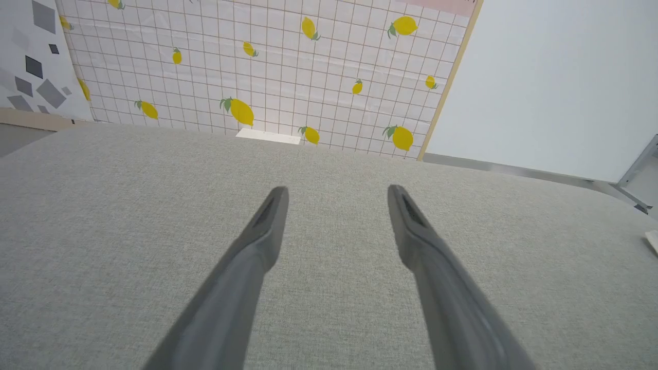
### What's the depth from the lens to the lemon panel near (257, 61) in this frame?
I'd estimate 79.5 centimetres.

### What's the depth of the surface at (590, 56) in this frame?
I'd estimate 89.7 centimetres.

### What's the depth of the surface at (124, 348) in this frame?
I'd estimate 14.8 centimetres.

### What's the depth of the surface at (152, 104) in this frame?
I'd estimate 88.4 centimetres.

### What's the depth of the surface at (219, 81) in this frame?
I'd estimate 83.3 centimetres.

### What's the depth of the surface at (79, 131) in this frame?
I'd estimate 37.5 centimetres.

